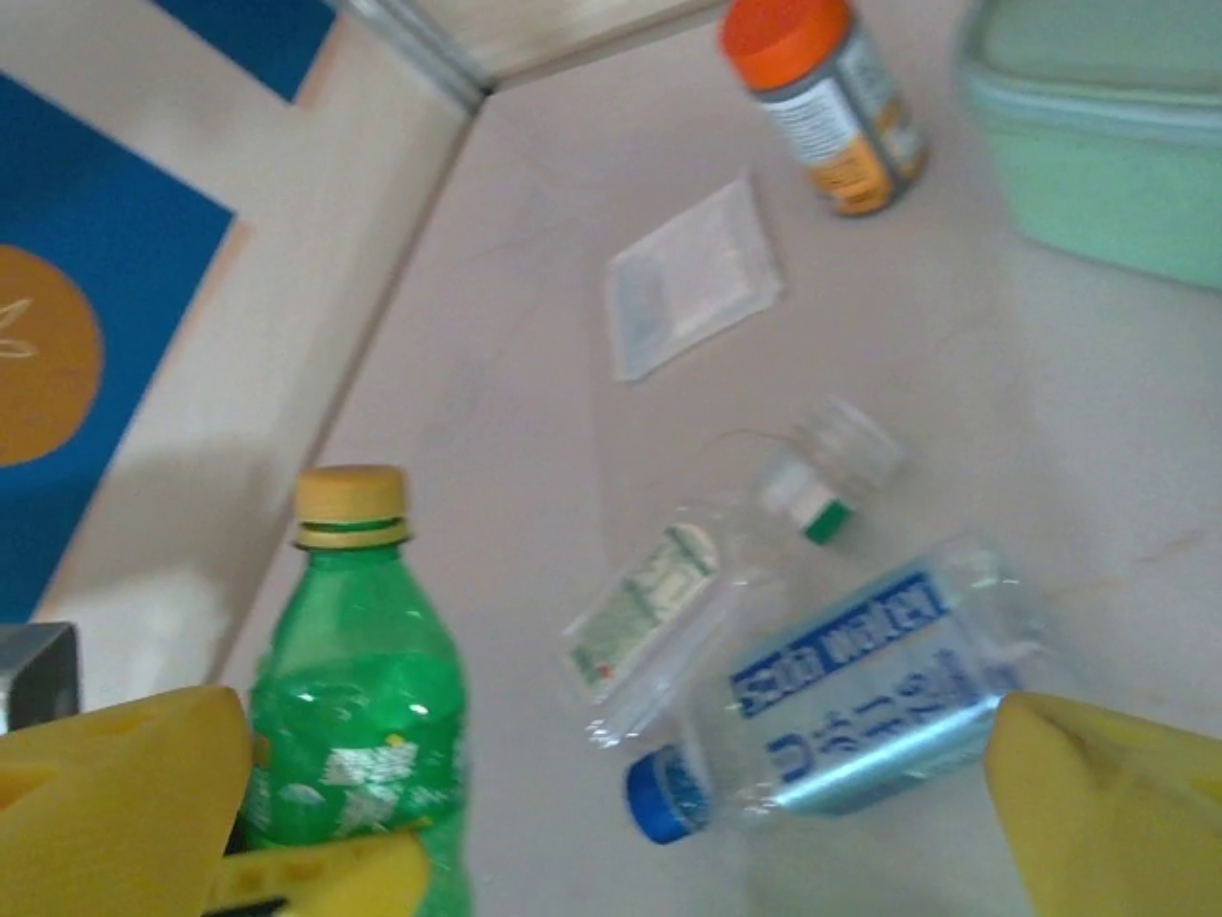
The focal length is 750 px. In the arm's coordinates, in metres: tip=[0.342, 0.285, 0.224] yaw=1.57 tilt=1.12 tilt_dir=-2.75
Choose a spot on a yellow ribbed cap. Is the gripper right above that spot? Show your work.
Yellow ribbed cap: pixel (340, 495)
Going straight down, the gripper lands at: (1020, 820)
Error right in the image ≈ -0.105 m
Error up in the image ≈ 0.071 m
Image right, in the arm's axes = (cos(yaw), sin(yaw)) = (cos(1.57), sin(1.57)) = (0.001, 1.000)
Image up, in the arm's axes = (-sin(yaw), cos(yaw)) = (-1.000, 0.001)
Move = error right · image right + error up · image up = -0.105 · (0.001, 1.000) + 0.071 · (-1.000, 0.001) = (-0.071, -0.105) m
Goal = tip + move = (0.342, 0.285) + (-0.071, -0.105) = (0.271, 0.180) m
Distance to move = √((-0.071)² + (-0.105)²) = 0.127 m
Lined up (within 0.02 m)? 0.127 ≥ 0.02, so no
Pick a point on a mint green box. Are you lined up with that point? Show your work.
Mint green box: pixel (1093, 94)
Going straight down, the gripper lands at: (1020, 820)
Error right in the image ≈ 0.085 m
Error up in the image ≈ 0.181 m
Image right, in the arm's axes = (cos(yaw), sin(yaw)) = (cos(1.57), sin(1.57)) = (0.001, 1.000)
Image up, in the arm's axes = (-sin(yaw), cos(yaw)) = (-1.000, 0.001)
Move = error right · image right + error up · image up = 0.085 · (0.001, 1.000) + 0.181 · (-1.000, 0.001) = (-0.181, 0.085) m
Goal = tip + move = (0.342, 0.285) + (-0.181, 0.085) = (0.161, 0.370) m
Distance to move = √((-0.181)² + 0.085²) = 0.200 m
Lined up (within 0.02 m)? 0.200 ≥ 0.02, so no
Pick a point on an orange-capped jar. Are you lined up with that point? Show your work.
Orange-capped jar: pixel (804, 56)
Going straight down, the gripper lands at: (1020, 820)
Error right in the image ≈ 0.009 m, ignoring height (the point only appears left of the landing spot because of the viewpoint)
Error up in the image ≈ 0.264 m
Image right, in the arm's axes = (cos(yaw), sin(yaw)) = (cos(1.57), sin(1.57)) = (0.001, 1.000)
Image up, in the arm's axes = (-sin(yaw), cos(yaw)) = (-1.000, 0.001)
Move = error right · image right + error up · image up = 0.009 · (0.001, 1.000) + 0.264 · (-1.000, 0.001) = (-0.264, 0.009) m
Goal = tip + move = (0.342, 0.285) + (-0.264, 0.009) = (0.078, 0.294) m
Distance to move = √((-0.264)² + 0.009²) = 0.264 m
Lined up (within 0.02 m)? 0.264 ≥ 0.02, so no
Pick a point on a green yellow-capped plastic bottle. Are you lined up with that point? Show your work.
Green yellow-capped plastic bottle: pixel (358, 696)
Going straight down, the gripper lands at: (1020, 820)
Error right in the image ≈ -0.111 m
Error up in the image ≈ 0.023 m
Image right, in the arm's axes = (cos(yaw), sin(yaw)) = (cos(1.57), sin(1.57)) = (0.001, 1.000)
Image up, in the arm's axes = (-sin(yaw), cos(yaw)) = (-1.000, 0.001)
Move = error right · image right + error up · image up = -0.111 · (0.001, 1.000) + 0.023 · (-1.000, 0.001) = (-0.023, -0.111) m
Goal = tip + move = (0.342, 0.285) + (-0.023, -0.111) = (0.319, 0.174) m
Distance to move = √((-0.023)² + (-0.111)²) = 0.113 m
Lined up (within 0.02 m)? 0.113 ≥ 0.02, so no
